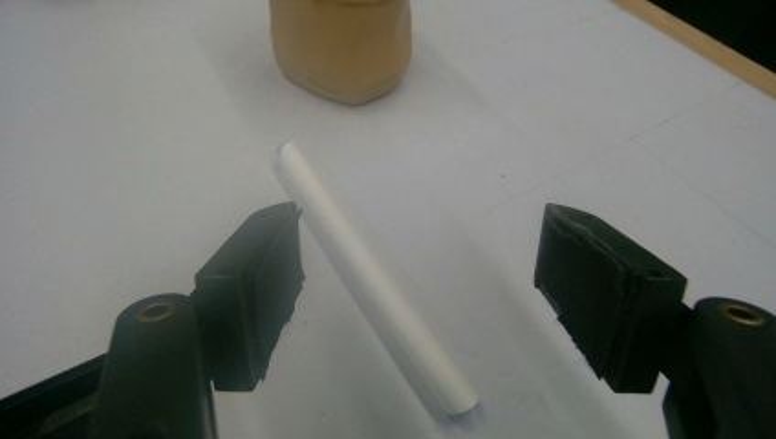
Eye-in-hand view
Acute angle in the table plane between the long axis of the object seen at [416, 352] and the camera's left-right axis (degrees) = 57
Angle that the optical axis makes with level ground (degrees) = 53
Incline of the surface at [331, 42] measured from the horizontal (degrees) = 85
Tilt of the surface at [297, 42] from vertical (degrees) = 4
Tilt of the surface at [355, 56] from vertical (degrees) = 8
